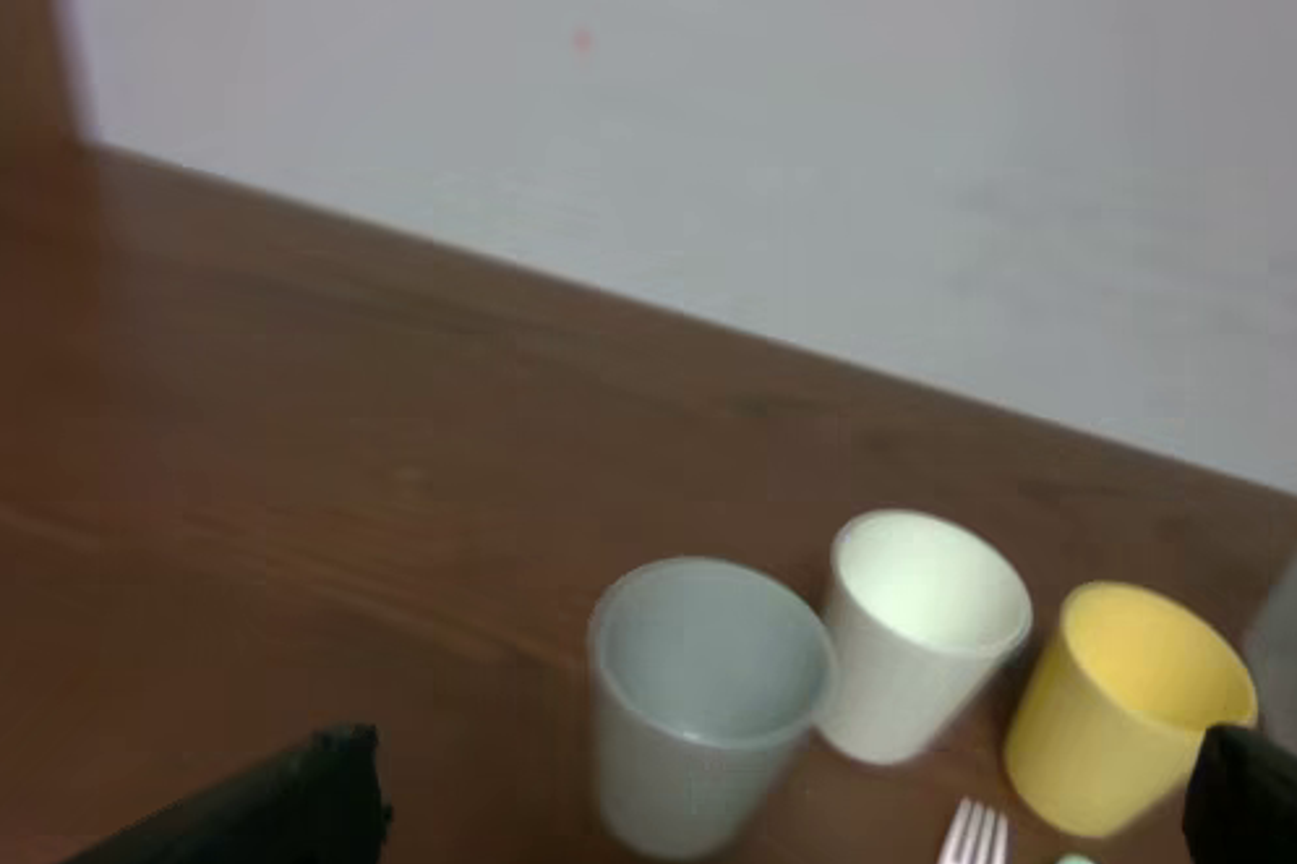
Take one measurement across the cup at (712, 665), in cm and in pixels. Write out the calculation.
Real size ≈ 10.1 cm
Edges: (712, 559), (712, 852)
Size in the image = 852 - 559 = 293 px
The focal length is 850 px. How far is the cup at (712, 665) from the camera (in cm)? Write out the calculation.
Depth = focal length * real size / size in the image = 850 * 10.1 / 293 = 29.3 cm
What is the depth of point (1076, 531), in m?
0.535
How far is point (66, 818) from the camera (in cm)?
25.7
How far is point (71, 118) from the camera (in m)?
0.603
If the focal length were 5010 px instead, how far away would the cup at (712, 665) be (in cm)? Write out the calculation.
Depth = focal length * real size / size in the image = 5010 * 10.1 / 293 = 172.7 cm
